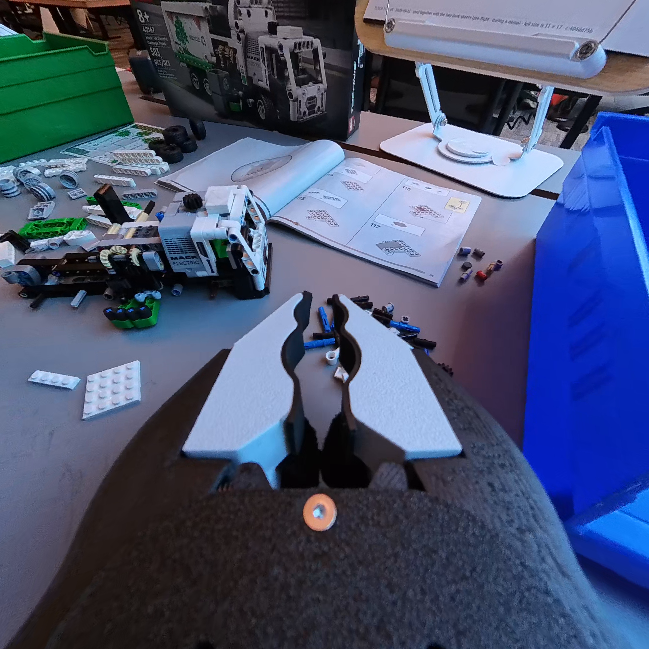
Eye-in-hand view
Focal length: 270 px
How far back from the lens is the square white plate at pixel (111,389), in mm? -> 182
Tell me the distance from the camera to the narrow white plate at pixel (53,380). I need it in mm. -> 185
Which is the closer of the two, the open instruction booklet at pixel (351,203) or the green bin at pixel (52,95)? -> open instruction booklet
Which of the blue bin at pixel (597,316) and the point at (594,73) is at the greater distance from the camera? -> point at (594,73)
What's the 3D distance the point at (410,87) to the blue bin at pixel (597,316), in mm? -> 1374
